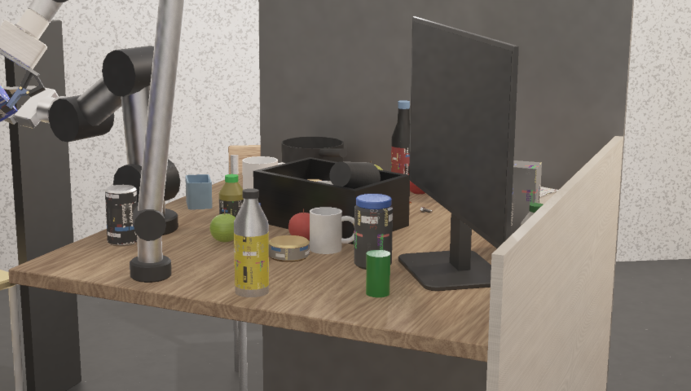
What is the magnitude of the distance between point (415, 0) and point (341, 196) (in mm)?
750

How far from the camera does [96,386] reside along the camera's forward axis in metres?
3.94

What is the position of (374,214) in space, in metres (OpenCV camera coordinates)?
(0.057, 0.038, 2.171)

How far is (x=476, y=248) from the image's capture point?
235.5cm

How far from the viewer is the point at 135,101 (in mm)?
2384

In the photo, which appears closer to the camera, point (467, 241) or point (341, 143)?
point (467, 241)

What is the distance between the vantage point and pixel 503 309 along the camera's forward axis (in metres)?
1.80

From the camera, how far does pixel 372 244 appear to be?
86.08 inches

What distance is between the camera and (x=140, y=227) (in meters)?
2.09

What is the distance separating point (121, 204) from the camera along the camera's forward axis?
2.33 meters

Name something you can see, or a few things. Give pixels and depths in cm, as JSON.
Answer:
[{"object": "monitor", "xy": [462, 146], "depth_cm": 208.2}, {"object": "bin", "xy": [199, 191], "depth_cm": 265.0}]

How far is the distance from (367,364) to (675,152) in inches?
108.05

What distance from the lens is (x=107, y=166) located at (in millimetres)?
4969

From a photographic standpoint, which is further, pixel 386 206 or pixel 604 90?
pixel 604 90

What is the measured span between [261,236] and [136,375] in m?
2.20

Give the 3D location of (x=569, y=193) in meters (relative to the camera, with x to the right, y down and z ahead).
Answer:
(0.449, -0.004, 2.201)

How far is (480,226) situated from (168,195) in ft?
2.59

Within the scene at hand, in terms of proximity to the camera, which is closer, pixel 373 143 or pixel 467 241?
pixel 467 241
